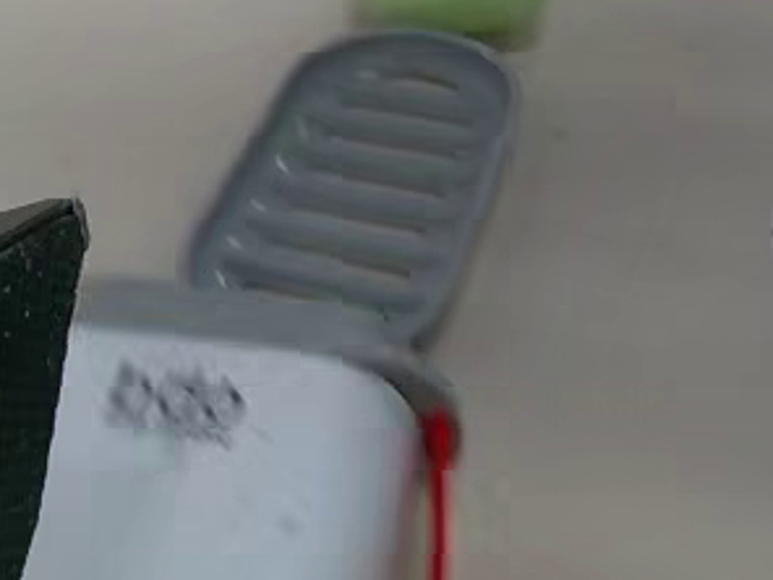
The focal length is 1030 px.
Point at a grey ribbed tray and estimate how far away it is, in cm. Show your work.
Pixel: (366, 168)
Opposite edges: (251, 137), (488, 211)
Size in pixels = sqrt((488 - 251)^2 + (211 - 137)^2) = 248 px
True size: about 5.6 cm
Depth = focal length * true size / size in pixels = 1030 * 5.6 / 248 = 23.3 cm
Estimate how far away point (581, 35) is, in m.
0.27
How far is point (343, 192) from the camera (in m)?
0.23
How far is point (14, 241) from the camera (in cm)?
8.5
